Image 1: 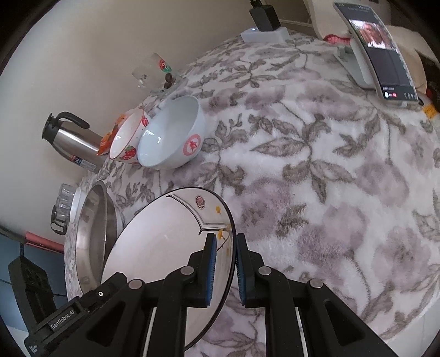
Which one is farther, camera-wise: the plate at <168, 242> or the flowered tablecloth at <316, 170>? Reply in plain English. Depth comparison of the plate at <168, 242> and the flowered tablecloth at <316, 170>: the farther is the plate.
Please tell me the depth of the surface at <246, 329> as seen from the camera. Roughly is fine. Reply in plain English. The depth of the surface at <246, 329> is 0.12 m.
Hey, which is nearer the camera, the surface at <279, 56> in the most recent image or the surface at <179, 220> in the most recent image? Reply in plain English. Measured from the camera, the closer of the surface at <279, 56> in the most recent image and the surface at <179, 220> in the most recent image is the surface at <179, 220> in the most recent image.
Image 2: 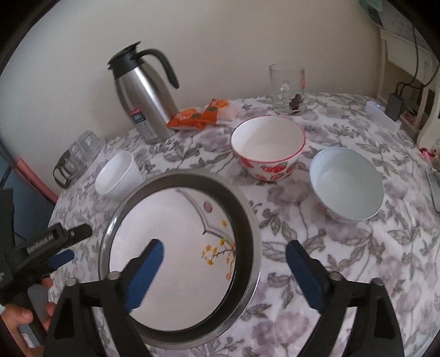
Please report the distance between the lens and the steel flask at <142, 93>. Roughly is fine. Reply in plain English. Looking through the camera, the steel flask at <142, 93> is about 0.31 m away.
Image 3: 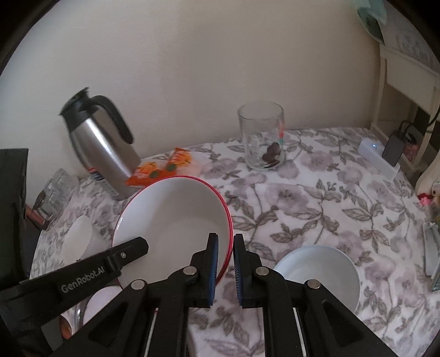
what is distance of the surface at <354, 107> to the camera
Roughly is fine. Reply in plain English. The surface at <354, 107> lies at roughly 0.34 m from the camera.
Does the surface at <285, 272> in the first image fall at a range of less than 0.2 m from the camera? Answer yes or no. Yes
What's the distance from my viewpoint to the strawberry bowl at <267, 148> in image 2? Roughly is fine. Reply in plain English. The strawberry bowl at <267, 148> in image 2 is at a depth of 0.30 m.
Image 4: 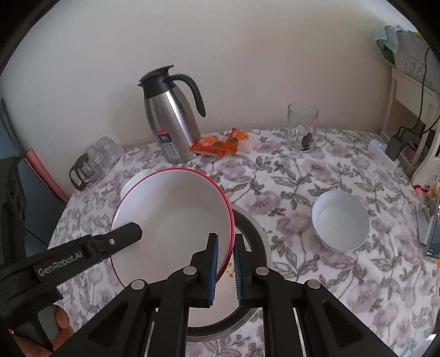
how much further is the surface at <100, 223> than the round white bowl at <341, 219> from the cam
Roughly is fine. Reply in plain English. Depth-wise, the surface at <100, 223> exceeds the round white bowl at <341, 219> by 0.14 m.
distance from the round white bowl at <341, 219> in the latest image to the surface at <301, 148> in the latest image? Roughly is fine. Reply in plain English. The vector from the round white bowl at <341, 219> in the latest image to the surface at <301, 148> in the latest image has a length of 0.22 m.
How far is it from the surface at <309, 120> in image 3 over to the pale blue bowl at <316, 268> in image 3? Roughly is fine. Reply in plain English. Taking depth into account, the surface at <309, 120> in image 3 and the pale blue bowl at <316, 268> in image 3 are 0.38 m apart.
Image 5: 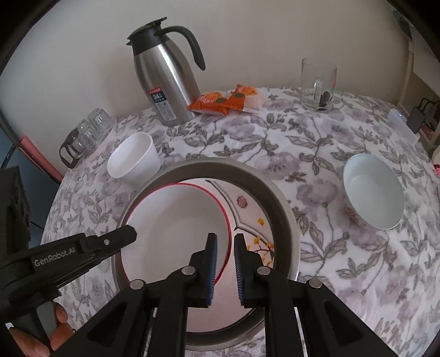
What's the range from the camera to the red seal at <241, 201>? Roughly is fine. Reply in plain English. The camera sees the red seal at <241, 201> at a depth of 0.19 m.
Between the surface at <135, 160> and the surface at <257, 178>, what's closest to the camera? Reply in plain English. Between the surface at <257, 178> and the surface at <135, 160>, the nearer to the camera turns out to be the surface at <257, 178>.
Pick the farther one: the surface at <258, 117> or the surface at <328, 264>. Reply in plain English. Ranking the surface at <258, 117> and the surface at <328, 264> by depth, the farther comes out as the surface at <258, 117>.
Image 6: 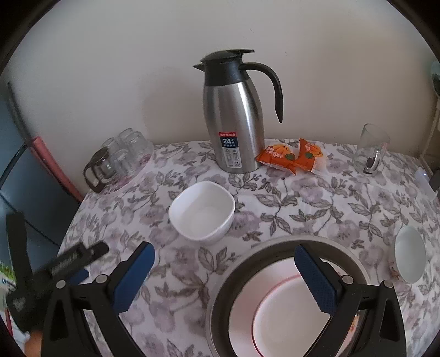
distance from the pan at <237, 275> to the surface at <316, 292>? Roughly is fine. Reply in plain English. As the crow flies, the pan at <237, 275> to the surface at <316, 292> is 0.15 m.
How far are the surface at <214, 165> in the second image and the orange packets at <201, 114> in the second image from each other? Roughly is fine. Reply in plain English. The 3D distance between the surface at <214, 165> in the second image and the orange packets at <201, 114> in the second image comes to 0.15 m.
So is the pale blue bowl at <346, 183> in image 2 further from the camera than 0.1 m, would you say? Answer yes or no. Yes
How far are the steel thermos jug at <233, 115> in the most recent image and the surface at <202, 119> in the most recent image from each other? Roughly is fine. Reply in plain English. In the real scene, the steel thermos jug at <233, 115> in the most recent image and the surface at <202, 119> in the most recent image are separated by 0.23 m, point to point.
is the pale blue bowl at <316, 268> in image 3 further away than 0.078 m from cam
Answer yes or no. Yes
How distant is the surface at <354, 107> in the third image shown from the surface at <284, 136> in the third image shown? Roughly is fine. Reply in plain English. The direct distance between the surface at <284, 136> in the third image shown and the surface at <354, 107> in the third image shown works out to 0.26 m.
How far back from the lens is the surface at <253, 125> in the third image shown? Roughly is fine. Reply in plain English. The camera depth at the surface at <253, 125> in the third image shown is 0.25 m.
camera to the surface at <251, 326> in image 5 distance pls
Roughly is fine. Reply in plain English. Looking through the camera, the surface at <251, 326> in image 5 is about 0.12 m away.
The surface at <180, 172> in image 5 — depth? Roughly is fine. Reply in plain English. The camera sees the surface at <180, 172> in image 5 at a depth of 0.22 m.
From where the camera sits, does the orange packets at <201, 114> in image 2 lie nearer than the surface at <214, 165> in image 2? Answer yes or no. No
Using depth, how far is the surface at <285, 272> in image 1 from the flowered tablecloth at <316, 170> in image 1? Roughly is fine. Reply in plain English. Taking depth into account, the surface at <285, 272> in image 1 and the flowered tablecloth at <316, 170> in image 1 are 0.10 m apart.
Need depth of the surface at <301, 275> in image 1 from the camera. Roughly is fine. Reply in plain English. From the lens, the surface at <301, 275> in image 1 is about 0.12 m away.
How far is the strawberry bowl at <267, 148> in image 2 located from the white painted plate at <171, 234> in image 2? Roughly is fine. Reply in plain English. Straight-line distance, the strawberry bowl at <267, 148> in image 2 to the white painted plate at <171, 234> in image 2: 0.22 m.
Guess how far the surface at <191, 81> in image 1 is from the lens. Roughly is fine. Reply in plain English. The surface at <191, 81> in image 1 is at a depth of 0.32 m.
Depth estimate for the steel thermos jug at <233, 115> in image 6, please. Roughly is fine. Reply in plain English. Measured from the camera, the steel thermos jug at <233, 115> in image 6 is 0.30 m away.
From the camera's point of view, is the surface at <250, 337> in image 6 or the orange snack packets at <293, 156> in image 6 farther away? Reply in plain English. Of the orange snack packets at <293, 156> in image 6 and the surface at <250, 337> in image 6, the one with the larger depth is the orange snack packets at <293, 156> in image 6.
